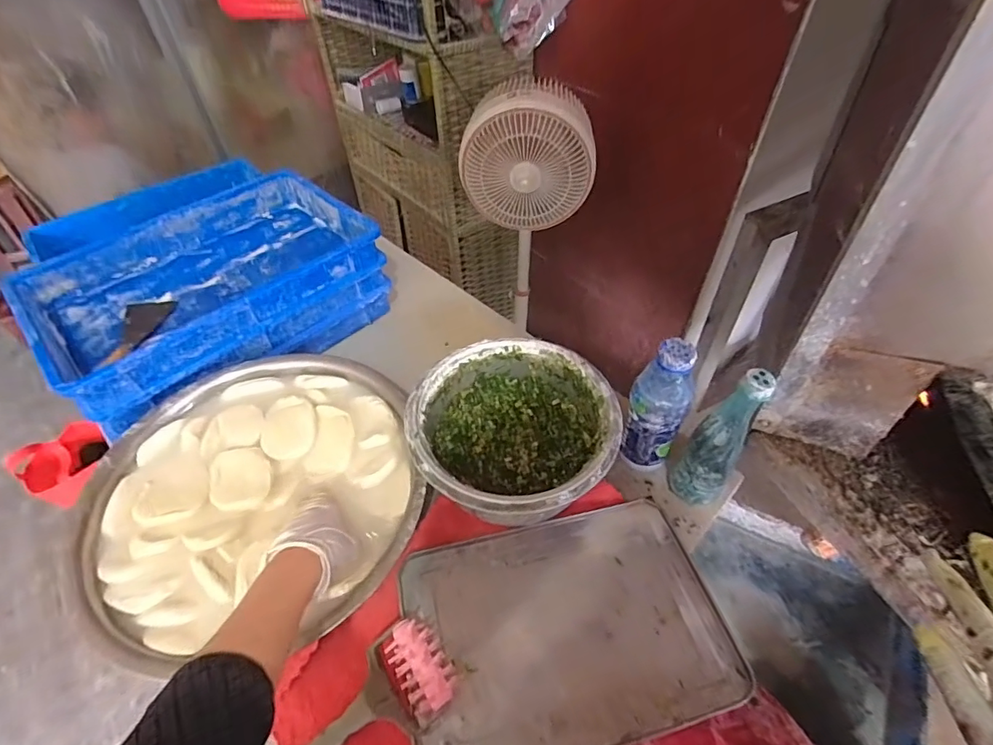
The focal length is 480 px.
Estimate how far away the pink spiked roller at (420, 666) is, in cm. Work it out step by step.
Edges: (392, 626), (441, 711)
Real size ≈ 10.1 cm
Size in the image = sqrt((441 - 392)^2 + (711 - 626)^2) = 98 px
Distance = focal length * real size / size in the image = 480 * 10.1 / 98 = 49.5 cm
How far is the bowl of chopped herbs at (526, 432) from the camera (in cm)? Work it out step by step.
Edges: (404, 432), (622, 432)
Real size ≈ 28.2 cm
Size in the image = 622 - 404 = 218 px
Distance = focal length * real size / size in the image = 480 * 28.2 / 218 = 62.1 cm
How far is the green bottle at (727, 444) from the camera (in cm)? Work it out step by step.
Edges: (764, 368), (683, 501)
Real size ≈ 18.1 cm
Size in the image = sqrt((764 - 683)^2 + (501 - 368)^2) = 156 px
Distance = focal length * real size / size in the image = 480 * 18.1 / 156 = 55.7 cm
